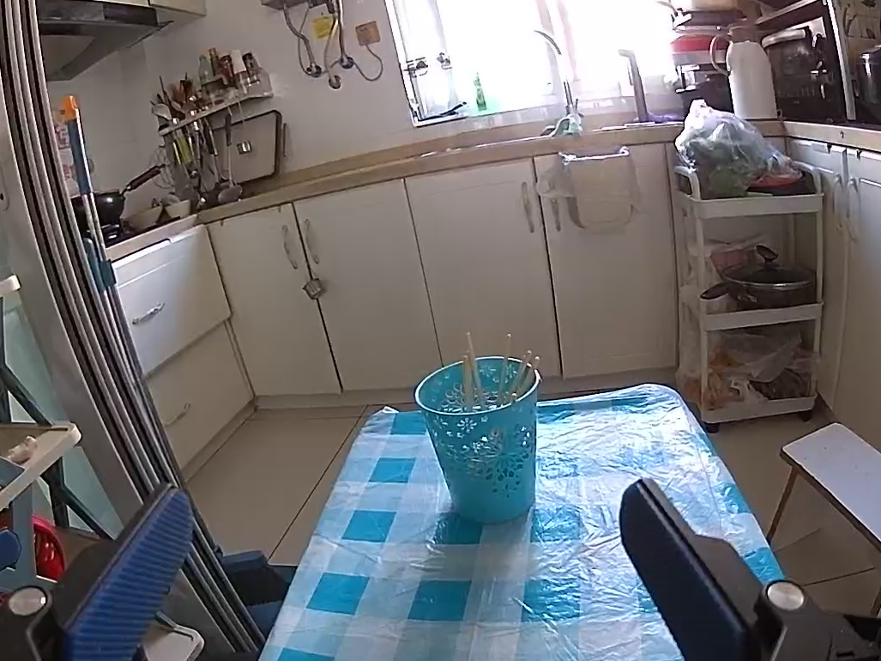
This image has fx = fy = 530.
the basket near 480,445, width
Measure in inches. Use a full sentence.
Side to side, the width of the basket near 480,445 is about 4.7 inches.

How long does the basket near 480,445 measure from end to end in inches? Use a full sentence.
The longest side of the basket near 480,445 is approximately 7.7 inches.

